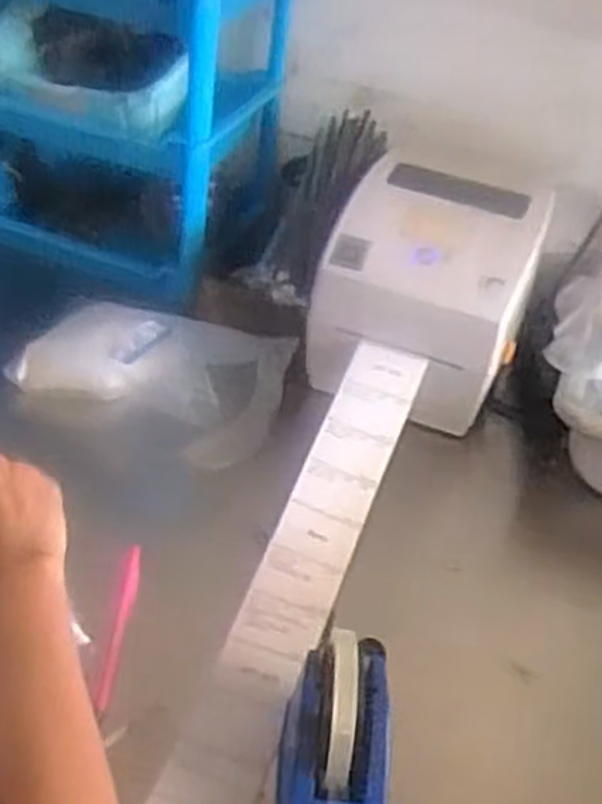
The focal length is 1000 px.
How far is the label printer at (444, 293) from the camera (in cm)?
92.3
